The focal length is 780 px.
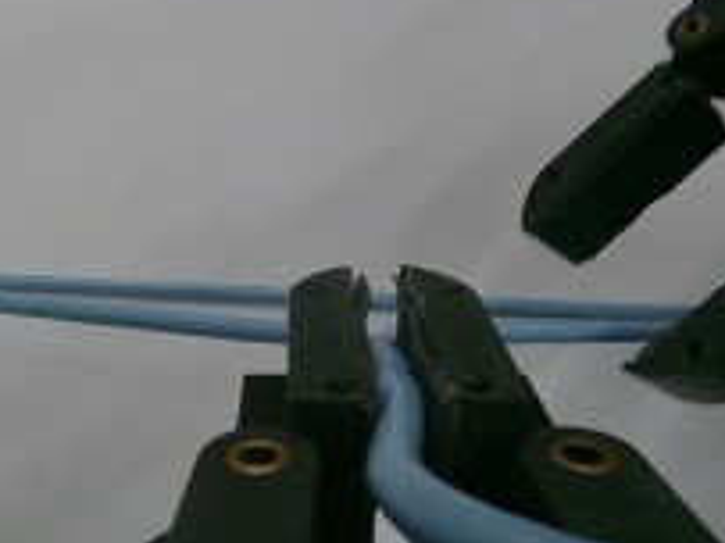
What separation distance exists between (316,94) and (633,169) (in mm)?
164

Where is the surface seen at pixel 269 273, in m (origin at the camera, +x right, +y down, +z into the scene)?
(-0.029, 0.001, 0.233)

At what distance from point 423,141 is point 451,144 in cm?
1.0

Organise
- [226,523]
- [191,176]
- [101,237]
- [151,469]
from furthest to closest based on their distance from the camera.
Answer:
[191,176], [101,237], [151,469], [226,523]

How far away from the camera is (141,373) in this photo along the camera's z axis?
0.204m

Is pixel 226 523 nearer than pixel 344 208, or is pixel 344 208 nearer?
pixel 226 523

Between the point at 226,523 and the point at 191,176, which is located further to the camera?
the point at 191,176

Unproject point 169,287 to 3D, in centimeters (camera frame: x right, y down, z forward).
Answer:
(-5.7, 0.5, 22.4)

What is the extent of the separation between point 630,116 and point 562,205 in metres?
0.021

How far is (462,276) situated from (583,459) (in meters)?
0.170

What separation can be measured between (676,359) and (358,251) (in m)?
0.124

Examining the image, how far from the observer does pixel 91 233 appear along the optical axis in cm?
23.7

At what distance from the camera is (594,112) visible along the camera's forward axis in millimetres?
306

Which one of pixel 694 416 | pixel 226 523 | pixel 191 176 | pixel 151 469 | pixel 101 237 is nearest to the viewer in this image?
pixel 226 523

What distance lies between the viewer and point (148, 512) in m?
0.178

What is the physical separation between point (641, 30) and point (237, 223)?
0.693 feet

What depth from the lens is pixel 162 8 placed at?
332mm

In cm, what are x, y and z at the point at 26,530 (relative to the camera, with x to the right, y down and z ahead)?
(-7.8, 6.0, 17.1)

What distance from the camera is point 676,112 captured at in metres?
0.153

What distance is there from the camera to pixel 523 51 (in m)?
0.331

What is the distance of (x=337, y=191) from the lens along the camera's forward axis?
0.858 ft

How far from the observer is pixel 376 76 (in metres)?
0.310

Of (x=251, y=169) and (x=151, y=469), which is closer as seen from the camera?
(x=151, y=469)
